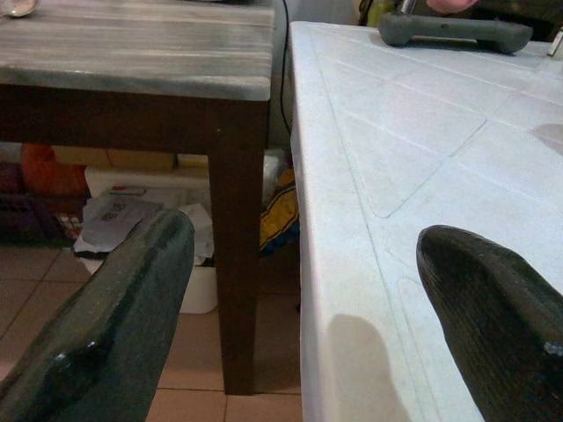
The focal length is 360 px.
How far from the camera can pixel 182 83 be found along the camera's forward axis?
12.63 inches

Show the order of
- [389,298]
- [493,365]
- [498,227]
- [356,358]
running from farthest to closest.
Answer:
[498,227]
[389,298]
[356,358]
[493,365]

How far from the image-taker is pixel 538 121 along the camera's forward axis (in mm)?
312

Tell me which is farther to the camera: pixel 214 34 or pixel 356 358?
pixel 214 34

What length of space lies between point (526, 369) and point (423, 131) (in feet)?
0.782

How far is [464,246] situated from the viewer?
0.082 m

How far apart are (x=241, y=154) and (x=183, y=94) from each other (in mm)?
84

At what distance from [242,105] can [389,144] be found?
0.152m

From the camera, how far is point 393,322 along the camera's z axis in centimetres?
13.2

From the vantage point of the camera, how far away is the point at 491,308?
0.070 m

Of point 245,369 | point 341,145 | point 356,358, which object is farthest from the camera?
point 245,369

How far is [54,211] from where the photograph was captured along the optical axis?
3.401 feet

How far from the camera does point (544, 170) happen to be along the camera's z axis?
238mm

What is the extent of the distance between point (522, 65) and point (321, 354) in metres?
0.529

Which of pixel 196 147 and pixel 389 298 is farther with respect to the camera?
pixel 196 147

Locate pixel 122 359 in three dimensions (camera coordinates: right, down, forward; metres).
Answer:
(-0.028, 0.026, 0.061)

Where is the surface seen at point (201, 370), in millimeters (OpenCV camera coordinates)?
(-198, 389, 846)

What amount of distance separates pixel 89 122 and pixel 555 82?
530mm

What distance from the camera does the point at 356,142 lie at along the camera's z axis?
24.8 cm

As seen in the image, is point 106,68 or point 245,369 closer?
point 106,68

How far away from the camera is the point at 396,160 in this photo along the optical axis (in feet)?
0.761

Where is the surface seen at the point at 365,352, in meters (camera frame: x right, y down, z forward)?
(0.028, 0.049, 0.121)

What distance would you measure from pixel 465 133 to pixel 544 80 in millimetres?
245
